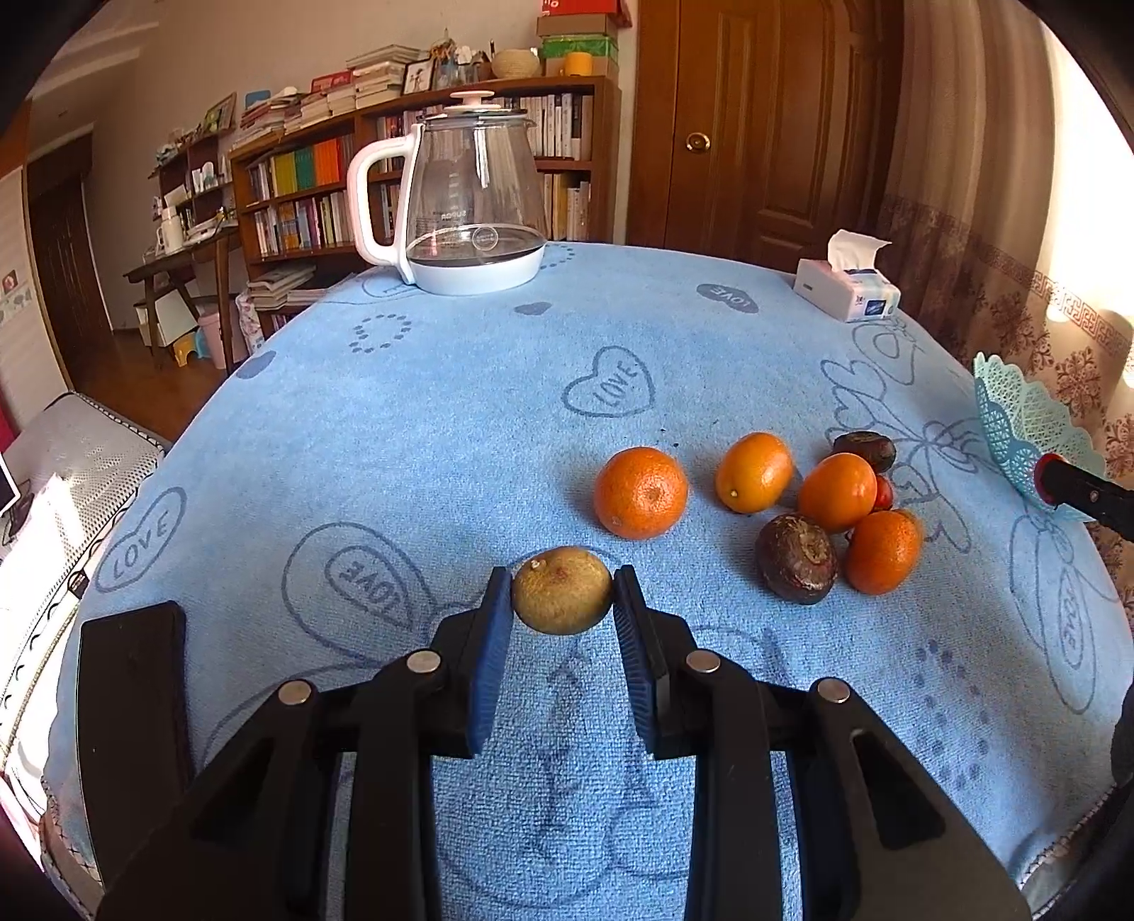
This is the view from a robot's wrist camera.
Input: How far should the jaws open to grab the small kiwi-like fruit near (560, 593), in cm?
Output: 2.7
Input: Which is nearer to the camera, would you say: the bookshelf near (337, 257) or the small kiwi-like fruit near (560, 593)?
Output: small kiwi-like fruit
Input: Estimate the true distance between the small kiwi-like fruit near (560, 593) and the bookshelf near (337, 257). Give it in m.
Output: 1.849
